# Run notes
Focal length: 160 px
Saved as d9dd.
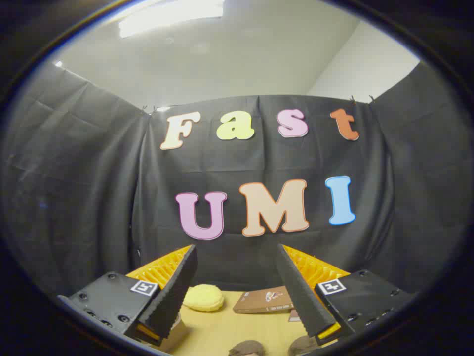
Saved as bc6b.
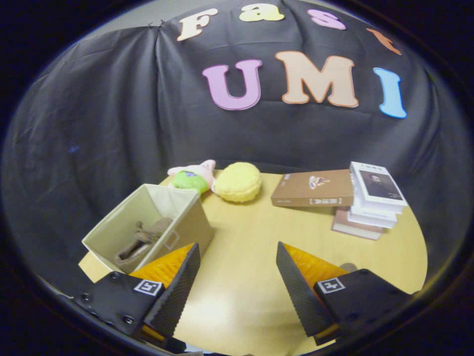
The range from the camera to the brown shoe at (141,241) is 334 millimeters.
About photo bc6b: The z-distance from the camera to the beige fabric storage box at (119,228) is 318 millimeters.
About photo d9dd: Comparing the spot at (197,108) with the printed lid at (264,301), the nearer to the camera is the printed lid at (264,301).
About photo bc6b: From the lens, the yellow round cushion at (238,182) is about 523 millimeters away.
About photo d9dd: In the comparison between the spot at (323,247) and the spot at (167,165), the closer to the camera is the spot at (323,247).
